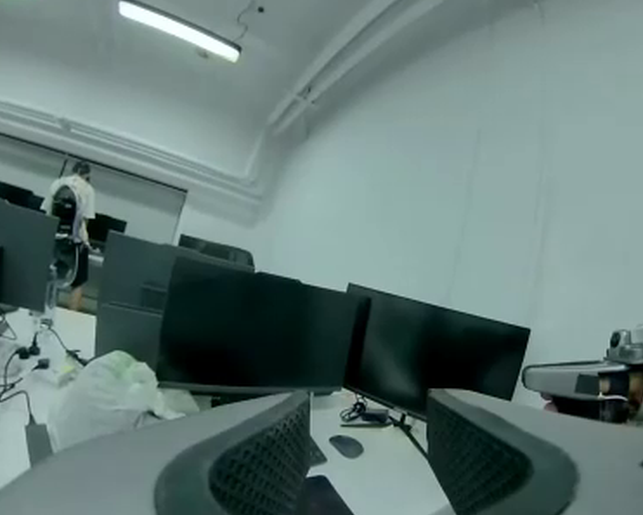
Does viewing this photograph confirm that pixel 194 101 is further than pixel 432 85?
Yes

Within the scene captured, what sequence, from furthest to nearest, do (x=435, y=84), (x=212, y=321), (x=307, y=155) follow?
(x=307, y=155)
(x=435, y=84)
(x=212, y=321)

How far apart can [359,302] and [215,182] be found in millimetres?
3022

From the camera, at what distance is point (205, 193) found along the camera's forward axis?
3368 millimetres

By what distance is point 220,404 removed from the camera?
0.724 m

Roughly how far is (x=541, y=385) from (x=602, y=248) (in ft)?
2.063

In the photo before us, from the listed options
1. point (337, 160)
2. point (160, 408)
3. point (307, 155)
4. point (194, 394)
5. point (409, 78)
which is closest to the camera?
point (160, 408)

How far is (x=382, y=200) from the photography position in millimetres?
1432

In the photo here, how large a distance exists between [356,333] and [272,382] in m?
0.339

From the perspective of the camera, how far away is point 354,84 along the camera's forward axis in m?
2.319

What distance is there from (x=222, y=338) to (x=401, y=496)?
1.954ft

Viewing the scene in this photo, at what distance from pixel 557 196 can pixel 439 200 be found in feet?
1.641

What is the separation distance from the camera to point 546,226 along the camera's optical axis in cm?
63.2

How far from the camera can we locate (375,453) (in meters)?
0.654

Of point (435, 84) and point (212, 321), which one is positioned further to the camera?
point (435, 84)

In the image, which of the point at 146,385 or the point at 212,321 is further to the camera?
the point at 212,321

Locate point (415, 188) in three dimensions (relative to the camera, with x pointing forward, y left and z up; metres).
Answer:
(1.216, -0.457, 0.350)

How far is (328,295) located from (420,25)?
2237mm

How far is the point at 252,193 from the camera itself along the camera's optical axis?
3.488 meters

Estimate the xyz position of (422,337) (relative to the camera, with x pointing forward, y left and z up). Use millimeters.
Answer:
(766, -315, -256)

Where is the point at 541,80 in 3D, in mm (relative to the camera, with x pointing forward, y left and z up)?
(702, -845, 731)

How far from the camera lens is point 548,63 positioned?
2.214ft

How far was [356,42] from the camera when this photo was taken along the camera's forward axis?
65.83 inches
